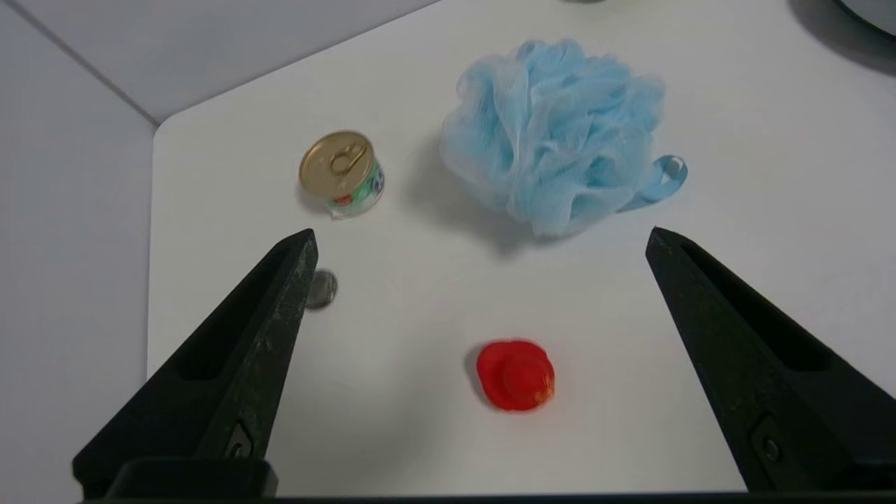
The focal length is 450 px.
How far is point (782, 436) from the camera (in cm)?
7.3
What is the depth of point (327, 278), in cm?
35.8
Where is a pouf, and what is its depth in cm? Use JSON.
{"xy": [553, 132], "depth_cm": 25.7}
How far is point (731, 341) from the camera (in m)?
0.086
